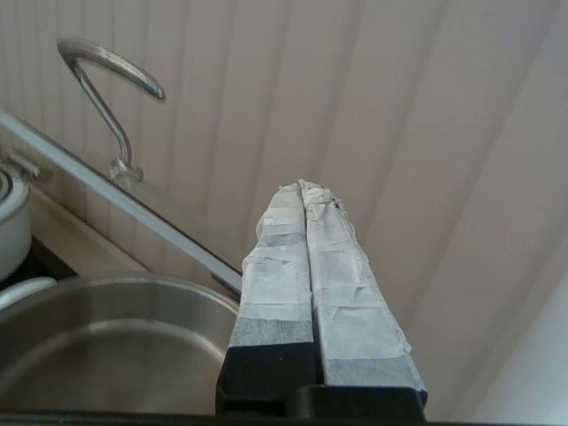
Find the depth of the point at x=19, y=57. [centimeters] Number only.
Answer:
70.9
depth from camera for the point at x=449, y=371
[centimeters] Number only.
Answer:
39.4
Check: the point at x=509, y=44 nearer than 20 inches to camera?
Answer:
yes
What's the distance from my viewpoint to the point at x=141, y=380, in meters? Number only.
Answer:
0.461
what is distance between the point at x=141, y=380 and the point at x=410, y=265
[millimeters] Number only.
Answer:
347
